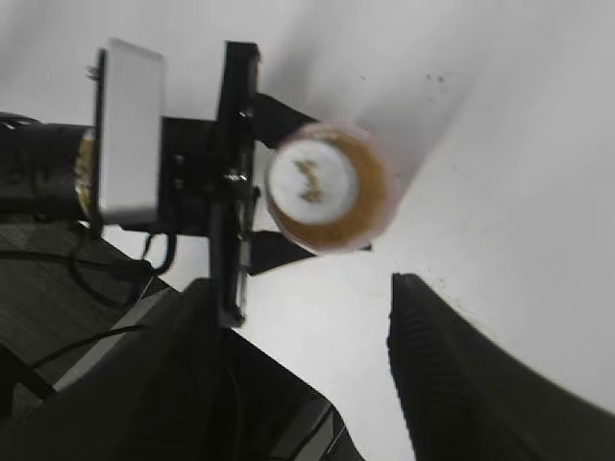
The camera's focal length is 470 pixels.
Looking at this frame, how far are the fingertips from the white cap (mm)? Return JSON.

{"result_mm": 54}

